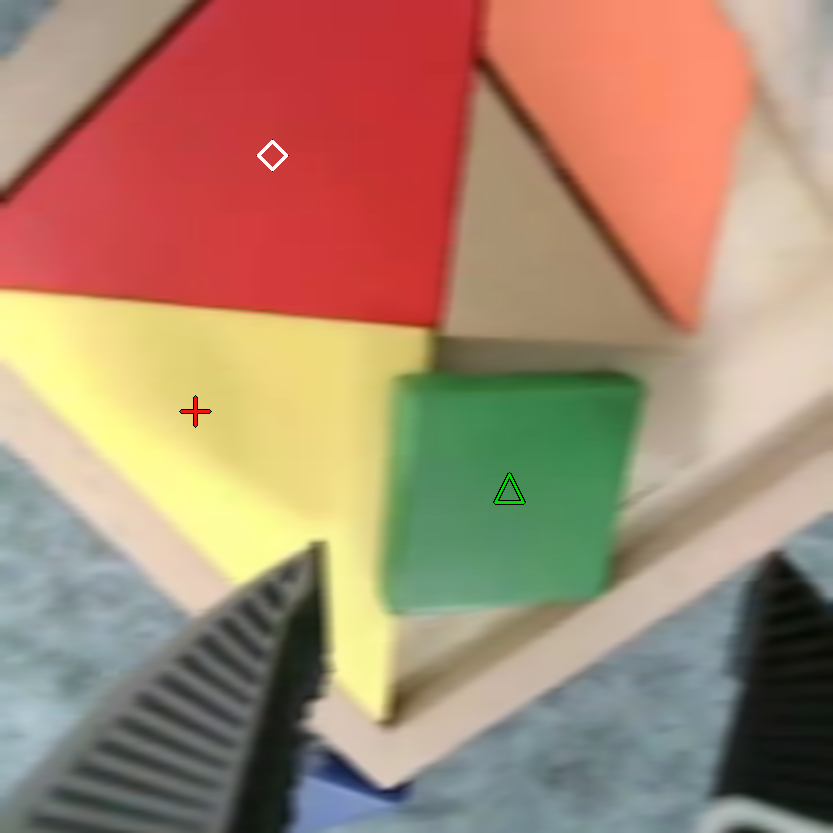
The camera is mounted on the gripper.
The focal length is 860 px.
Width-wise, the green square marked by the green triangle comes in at 1.4 in.
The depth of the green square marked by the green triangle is 5.0 in.
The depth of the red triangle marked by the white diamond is 4.5 in.
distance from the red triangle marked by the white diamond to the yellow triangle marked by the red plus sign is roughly 1.5 in
